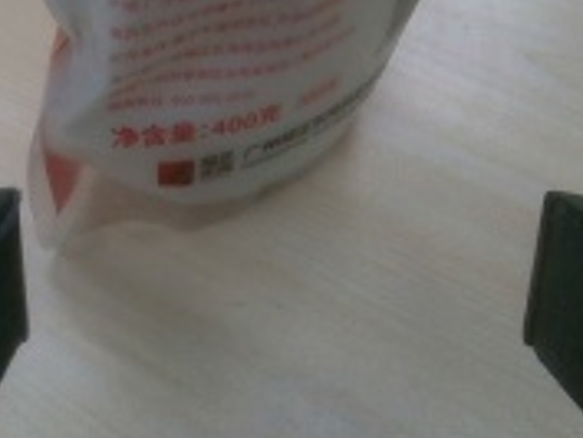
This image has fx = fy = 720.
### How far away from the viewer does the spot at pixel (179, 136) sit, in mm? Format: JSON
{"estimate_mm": 145}

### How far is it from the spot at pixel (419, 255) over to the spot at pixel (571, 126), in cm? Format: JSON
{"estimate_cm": 6.9}

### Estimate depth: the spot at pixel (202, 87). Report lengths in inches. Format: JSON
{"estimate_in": 5.4}

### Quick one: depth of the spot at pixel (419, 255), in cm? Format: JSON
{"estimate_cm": 18.1}

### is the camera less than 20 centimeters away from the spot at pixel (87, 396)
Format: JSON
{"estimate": true}

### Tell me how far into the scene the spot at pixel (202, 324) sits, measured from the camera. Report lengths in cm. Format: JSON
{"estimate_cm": 16.2}

